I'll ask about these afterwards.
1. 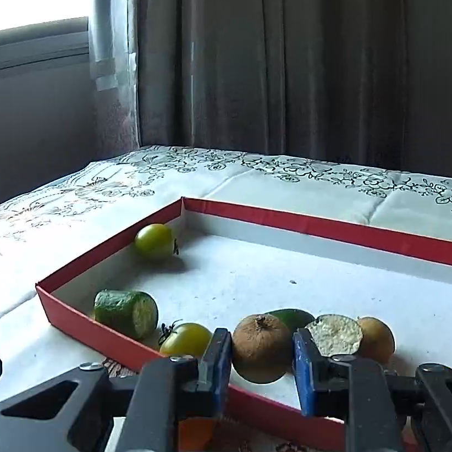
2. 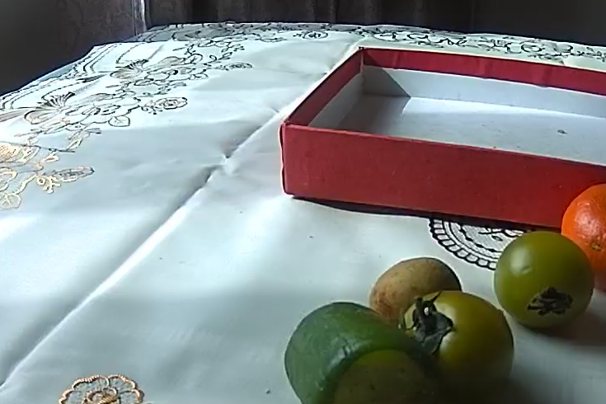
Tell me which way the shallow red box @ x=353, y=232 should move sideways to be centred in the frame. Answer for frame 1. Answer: Left
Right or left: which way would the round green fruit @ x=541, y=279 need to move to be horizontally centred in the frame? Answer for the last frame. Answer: Left
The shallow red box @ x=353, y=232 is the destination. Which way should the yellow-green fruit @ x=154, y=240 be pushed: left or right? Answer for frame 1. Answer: Right
